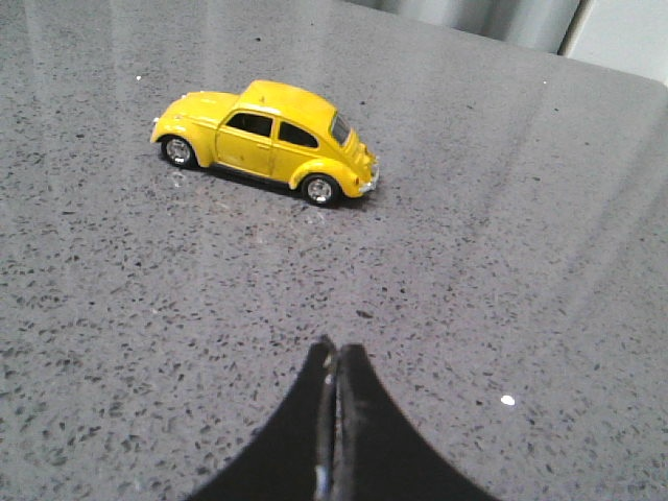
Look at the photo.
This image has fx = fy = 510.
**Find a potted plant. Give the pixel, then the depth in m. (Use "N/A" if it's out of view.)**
N/A

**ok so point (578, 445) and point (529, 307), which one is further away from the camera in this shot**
point (529, 307)

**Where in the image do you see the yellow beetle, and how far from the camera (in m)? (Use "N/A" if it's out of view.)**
(266, 141), 0.233 meters

